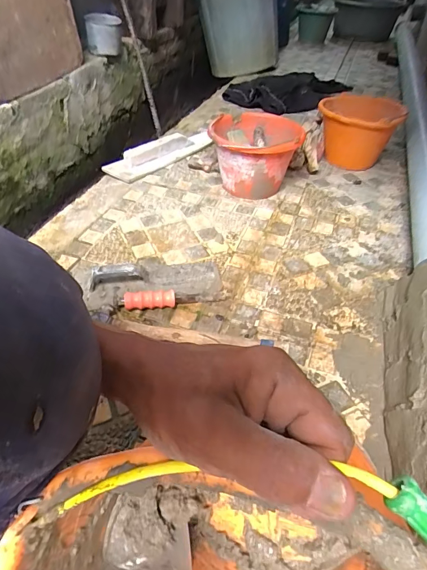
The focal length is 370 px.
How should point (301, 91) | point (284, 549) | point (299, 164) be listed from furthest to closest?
point (301, 91), point (299, 164), point (284, 549)

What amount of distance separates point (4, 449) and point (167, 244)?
0.723 meters

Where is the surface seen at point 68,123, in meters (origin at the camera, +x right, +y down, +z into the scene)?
(-0.478, -0.530, 1.207)

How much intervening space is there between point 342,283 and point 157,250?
0.402 m

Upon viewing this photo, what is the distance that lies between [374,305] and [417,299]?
0.119 meters

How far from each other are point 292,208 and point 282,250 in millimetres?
198

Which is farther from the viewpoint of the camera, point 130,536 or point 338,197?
point 338,197

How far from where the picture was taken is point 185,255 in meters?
0.809

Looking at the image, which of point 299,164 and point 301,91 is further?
point 301,91

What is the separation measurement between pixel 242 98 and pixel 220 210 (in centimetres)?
90.2

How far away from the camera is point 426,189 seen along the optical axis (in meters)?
0.899

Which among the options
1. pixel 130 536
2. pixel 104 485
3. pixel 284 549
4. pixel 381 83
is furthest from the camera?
pixel 381 83

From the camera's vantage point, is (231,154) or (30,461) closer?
(30,461)

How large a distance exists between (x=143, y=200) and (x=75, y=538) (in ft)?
2.678

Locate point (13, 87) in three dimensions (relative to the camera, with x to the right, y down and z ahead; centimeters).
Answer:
(-52.2, -51.5, 95.7)

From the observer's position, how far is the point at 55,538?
272 mm

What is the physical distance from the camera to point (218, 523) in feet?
1.380

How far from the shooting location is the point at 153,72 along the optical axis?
159.3cm

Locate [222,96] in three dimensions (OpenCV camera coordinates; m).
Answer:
(0.039, -0.840, 1.641)

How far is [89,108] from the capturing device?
4.211 feet

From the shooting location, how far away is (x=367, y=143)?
110.0 centimetres

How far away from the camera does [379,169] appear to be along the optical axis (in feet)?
3.846

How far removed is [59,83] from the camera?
108.4cm
